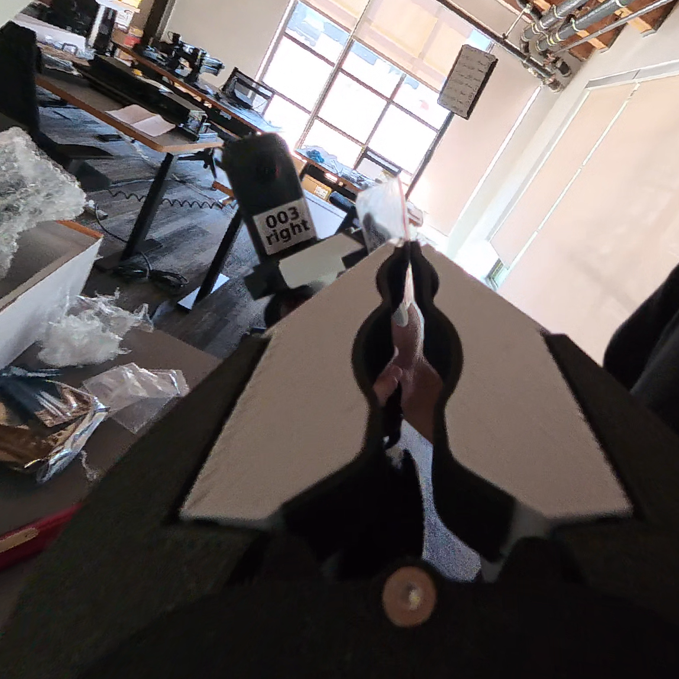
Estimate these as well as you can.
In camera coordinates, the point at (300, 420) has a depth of 8.1 cm.
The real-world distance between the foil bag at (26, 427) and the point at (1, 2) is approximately 35.2 cm.
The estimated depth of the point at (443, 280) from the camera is 10.9 cm.
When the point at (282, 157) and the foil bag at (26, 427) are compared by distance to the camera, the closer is the point at (282, 157).
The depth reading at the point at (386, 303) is 10.4 cm.
